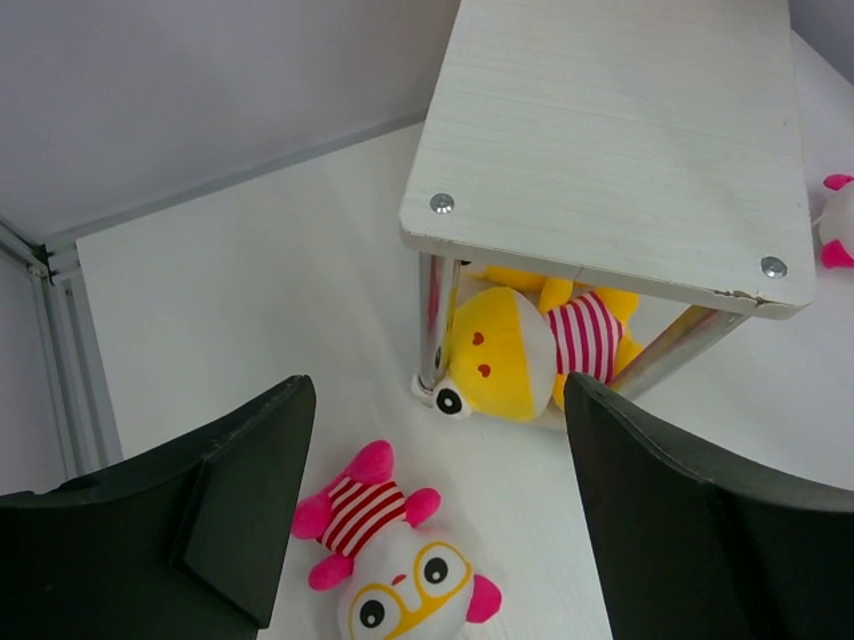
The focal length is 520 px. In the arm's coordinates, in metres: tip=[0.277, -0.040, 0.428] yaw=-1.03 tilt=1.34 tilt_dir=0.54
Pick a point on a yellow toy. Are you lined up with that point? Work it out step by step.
Yellow toy: pixel (514, 352)
Where the gripper would land if lowered vertically: (440, 528)
Error right in the image ≈ 0.062 m
Error up in the image ≈ 0.125 m
Image right, in the arm's axes = (cos(yaw), sin(yaw)) = (cos(-1.03), sin(-1.03)) = (0.515, -0.857)
Image up, in the arm's axes = (-sin(yaw), cos(yaw)) = (0.857, 0.515)
Move = error right × image right + error up × image up = 0.062 × (0.515, -0.857) + 0.125 × (0.857, 0.515) = (0.139, 0.011) m
New position = tip + move = (0.277, -0.040) + (0.139, 0.011) = (0.416, -0.029) m
Distance to move = √(0.139² + 0.011²) = 0.139 m
Lined up (within 0.02 m)? 0.139 ≥ 0.02, so no
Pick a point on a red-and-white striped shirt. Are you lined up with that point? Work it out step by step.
Red-and-white striped shirt: pixel (585, 327)
Where the gripper would land if lowered vertically: (440, 528)
Error right in the image ≈ 0.127 m
Error up in the image ≈ 0.153 m
Image right, in the arm's axes = (cos(yaw), sin(yaw)) = (cos(-1.03), sin(-1.03)) = (0.515, -0.857)
Image up, in the arm's axes = (-sin(yaw), cos(yaw)) = (0.857, 0.515)
Move = error right × image right + error up × image up = 0.127 × (0.515, -0.857) + 0.153 × (0.857, 0.515) = (0.197, -0.030) m
New position = tip + move = (0.277, -0.040) + (0.197, -0.030) = (0.474, -0.070) m
Distance to move = √(0.197² + (-0.030)²) = 0.199 m
Lined up (within 0.02 m)? 0.199 ≥ 0.02, so no
